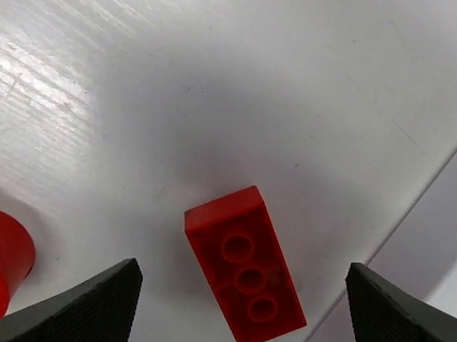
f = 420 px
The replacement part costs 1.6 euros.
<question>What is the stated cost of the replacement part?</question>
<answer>1.6 euros.</answer>
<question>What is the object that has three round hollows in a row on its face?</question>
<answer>A toy building brick.</answer>
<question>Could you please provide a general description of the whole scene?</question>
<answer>A red toy building brick with a row of round hollows lies on a pale, slightly scuffed surface, between two dark gripper fingers at the lower edge of the view. Part of a smooth, rounded red object is visible at the left edge, and a pale panel or ledge runs diagonally along the right side.</answer>
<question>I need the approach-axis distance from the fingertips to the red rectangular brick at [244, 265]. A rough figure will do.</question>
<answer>1 centimetre or so.</answer>
